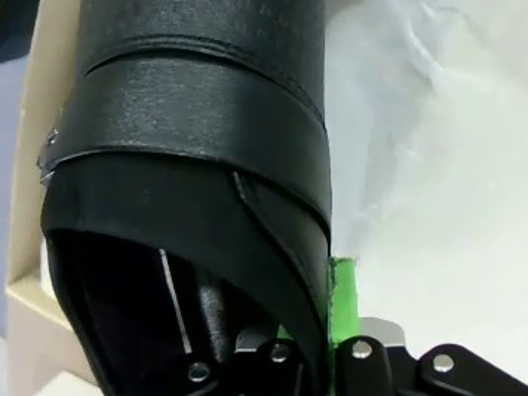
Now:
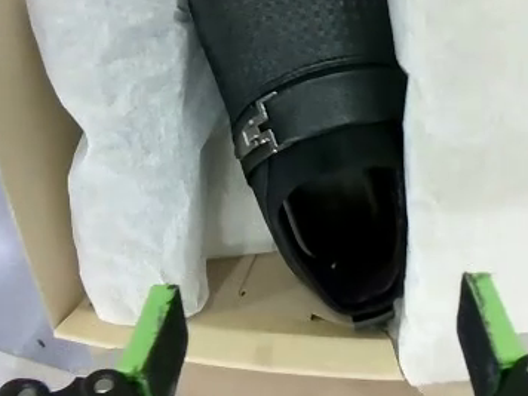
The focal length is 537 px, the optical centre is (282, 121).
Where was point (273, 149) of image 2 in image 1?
moved
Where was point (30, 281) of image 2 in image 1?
out of view
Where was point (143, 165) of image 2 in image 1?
hidden
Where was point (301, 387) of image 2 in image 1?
out of view
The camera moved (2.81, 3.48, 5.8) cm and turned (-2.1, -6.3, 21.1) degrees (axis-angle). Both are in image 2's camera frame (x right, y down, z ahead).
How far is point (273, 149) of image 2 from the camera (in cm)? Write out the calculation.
Same point in image 1: it moved, so can't triangulate
Estimated depth ~ 22.3 cm
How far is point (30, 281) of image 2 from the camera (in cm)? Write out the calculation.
Same point in image 1: out of view, so can't triangulate
Estimated depth ~ 184.4 cm
